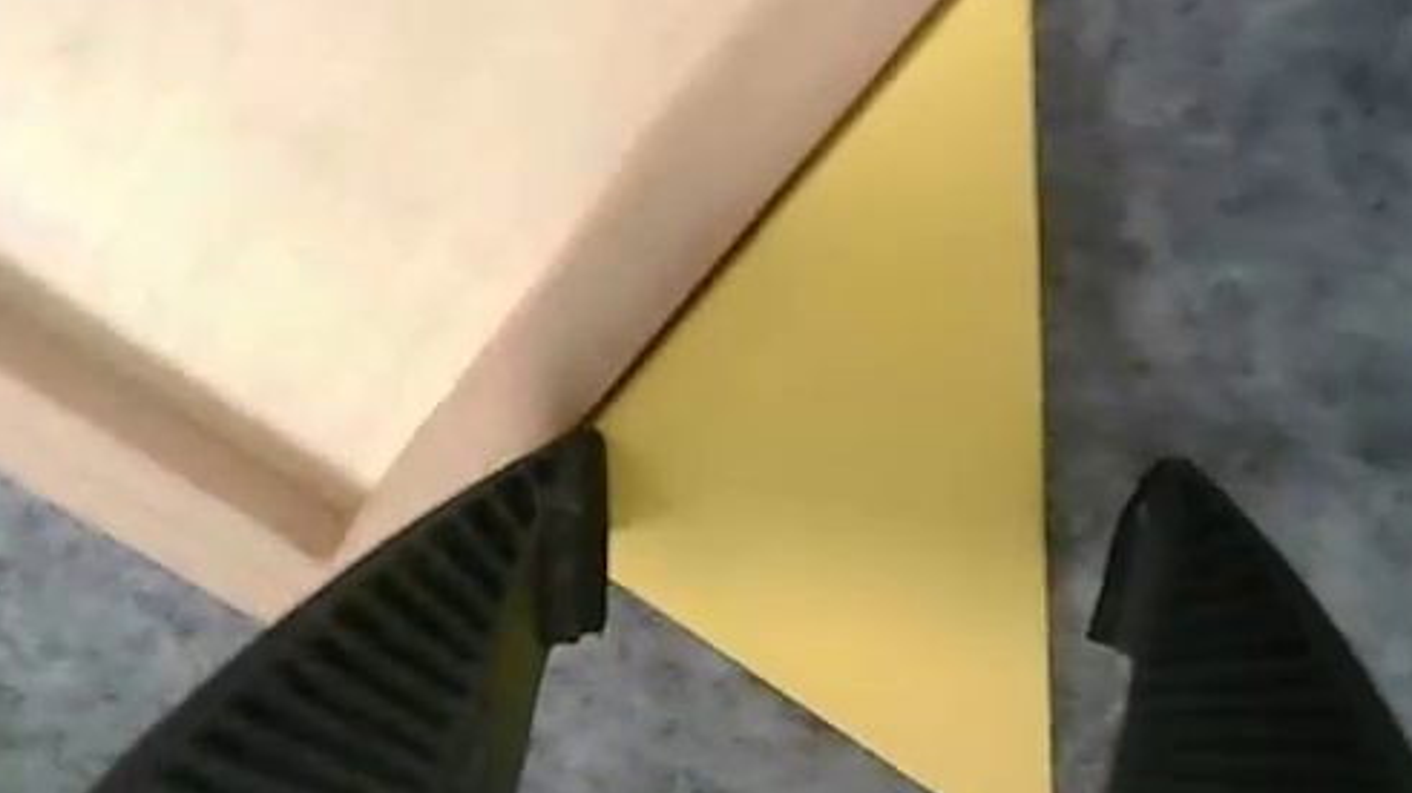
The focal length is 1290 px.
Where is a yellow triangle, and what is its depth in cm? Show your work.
Position in the image: (898, 409)
Edges: (607, 406), (1041, 394)
Apparent span = sqrt((1041 - 607)**2 + (406 - 394)**2) = 434 px
Actual span ~ 4.0 cm
Distance from the camera = focal length * actual span / apparent span = 1290 * 4.0 / 434 = 11.9 cm
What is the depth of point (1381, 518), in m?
0.131
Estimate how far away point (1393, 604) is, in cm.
13.5
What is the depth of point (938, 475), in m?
0.121
